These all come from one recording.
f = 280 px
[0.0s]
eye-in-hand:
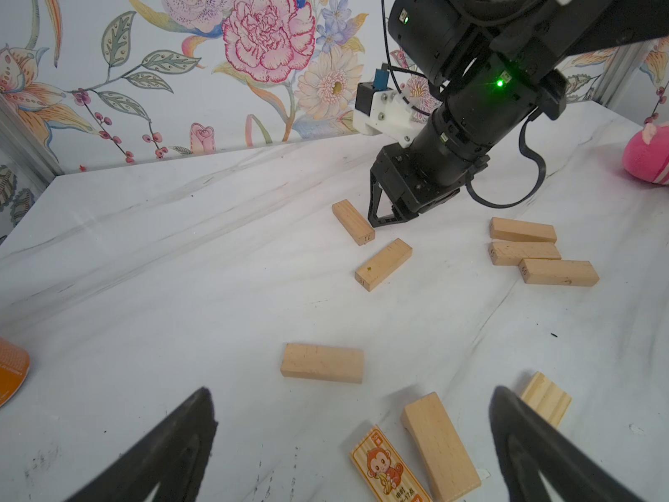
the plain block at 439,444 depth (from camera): 20.2 cm
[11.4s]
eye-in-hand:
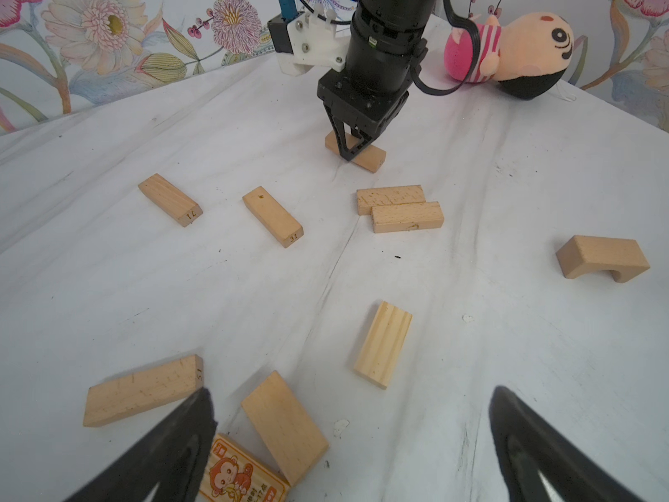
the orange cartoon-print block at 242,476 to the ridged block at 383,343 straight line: 12.5 cm
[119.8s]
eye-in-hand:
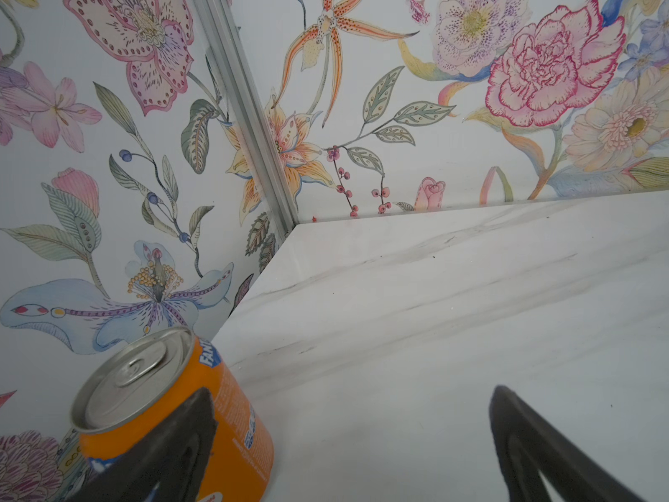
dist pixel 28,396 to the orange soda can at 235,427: 20.6 cm
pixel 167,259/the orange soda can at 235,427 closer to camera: the orange soda can at 235,427
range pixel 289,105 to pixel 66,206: 32.6 cm
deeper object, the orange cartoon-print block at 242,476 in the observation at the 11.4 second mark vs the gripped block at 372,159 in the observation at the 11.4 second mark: the gripped block
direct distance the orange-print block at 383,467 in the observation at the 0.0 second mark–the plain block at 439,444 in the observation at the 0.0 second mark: 4.4 cm
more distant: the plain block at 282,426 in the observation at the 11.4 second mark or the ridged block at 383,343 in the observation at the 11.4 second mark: the ridged block
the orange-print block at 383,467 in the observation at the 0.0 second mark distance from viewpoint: 20.9 cm
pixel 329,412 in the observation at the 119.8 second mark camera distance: 22.9 cm
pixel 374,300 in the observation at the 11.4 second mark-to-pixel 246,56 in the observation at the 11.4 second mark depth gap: 28.2 cm
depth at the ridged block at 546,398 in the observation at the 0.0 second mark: 22.8 cm
